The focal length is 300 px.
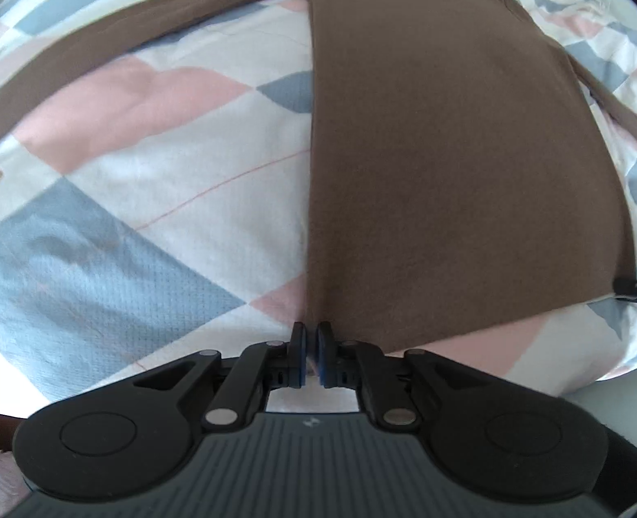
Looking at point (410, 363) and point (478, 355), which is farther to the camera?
point (478, 355)

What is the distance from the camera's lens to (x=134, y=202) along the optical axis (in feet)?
0.459

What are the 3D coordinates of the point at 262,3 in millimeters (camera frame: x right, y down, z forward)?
(-51, -239, 206)

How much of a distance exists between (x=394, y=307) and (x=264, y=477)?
0.122 m

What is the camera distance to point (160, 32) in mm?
182

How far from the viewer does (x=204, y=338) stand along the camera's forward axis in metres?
0.136

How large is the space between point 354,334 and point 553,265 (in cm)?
16.1

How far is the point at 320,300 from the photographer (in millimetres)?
147

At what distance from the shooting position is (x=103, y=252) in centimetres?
13.0

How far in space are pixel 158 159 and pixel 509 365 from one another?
0.247m

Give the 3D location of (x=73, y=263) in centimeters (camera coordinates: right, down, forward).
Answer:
(-13.2, 0.3, 12.5)

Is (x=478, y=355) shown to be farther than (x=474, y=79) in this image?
No

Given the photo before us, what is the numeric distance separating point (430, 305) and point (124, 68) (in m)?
0.278

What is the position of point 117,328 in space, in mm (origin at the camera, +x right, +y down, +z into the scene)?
(-101, 35, 126)

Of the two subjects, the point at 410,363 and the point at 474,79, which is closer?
the point at 410,363

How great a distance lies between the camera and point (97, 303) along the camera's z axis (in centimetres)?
12.5

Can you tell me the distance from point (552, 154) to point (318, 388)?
10.56 inches

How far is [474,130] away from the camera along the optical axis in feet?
0.613

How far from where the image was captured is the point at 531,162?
0.627 feet

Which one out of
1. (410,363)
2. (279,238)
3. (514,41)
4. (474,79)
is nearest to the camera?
(410,363)

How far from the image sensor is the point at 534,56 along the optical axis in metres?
0.237

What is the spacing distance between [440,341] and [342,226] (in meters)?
0.083

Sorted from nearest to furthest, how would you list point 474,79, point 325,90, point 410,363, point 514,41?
point 410,363
point 325,90
point 474,79
point 514,41
